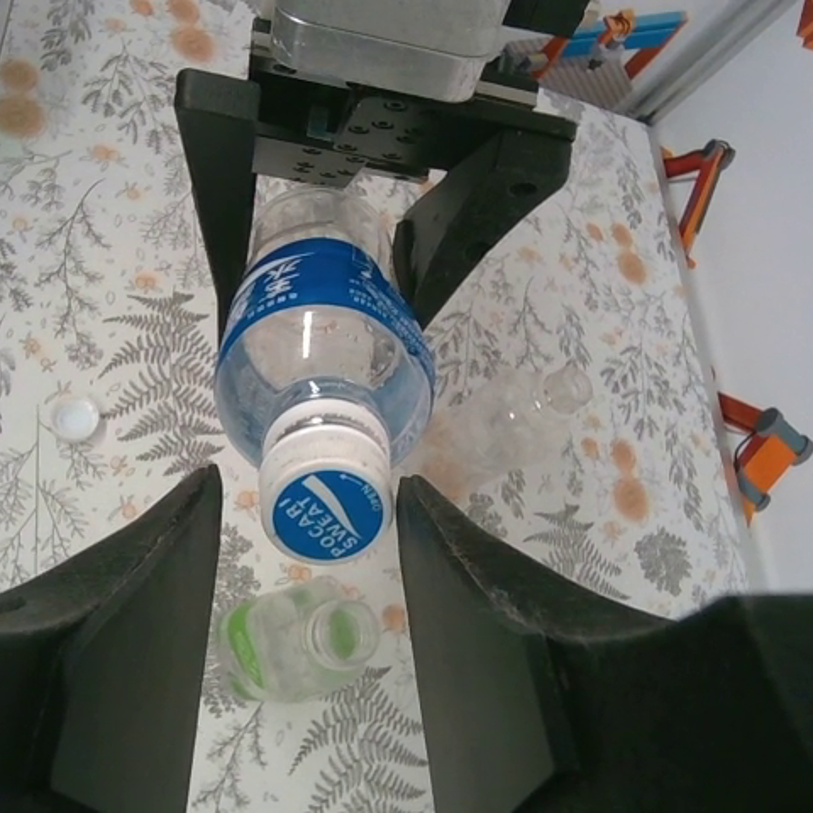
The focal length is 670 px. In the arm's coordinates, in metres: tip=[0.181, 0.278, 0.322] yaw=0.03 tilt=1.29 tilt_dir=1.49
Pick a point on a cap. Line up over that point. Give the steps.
Cap: at (327, 495)
Spot straight below the gripper: (308, 489)
Error right in the image ≈ 0.002 m
Error up in the image ≈ -0.003 m
Image right, in the arm's axes = (cos(yaw), sin(yaw)) = (cos(0.03), sin(0.03)) = (1.000, 0.030)
Image up, in the arm's axes = (-sin(yaw), cos(yaw)) = (-0.030, 1.000)
Move = error right · image right + error up · image up = 0.002 · (1.000, 0.030) + (-0.003) · (-0.030, 1.000) = (0.002, -0.003) m
Target = tip + move = (0.181, 0.278) + (0.002, -0.003) = (0.183, 0.275) m
Distance to move = √(0.002² + (-0.003)²) = 0.004 m
Already lined up (within 0.02 m)? 0.004 < 0.02, so yes
